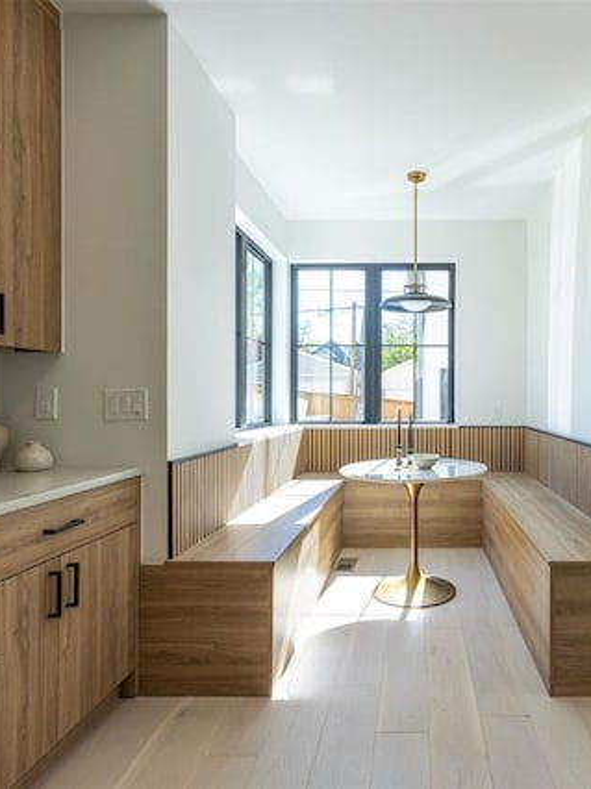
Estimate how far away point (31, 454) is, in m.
1.992
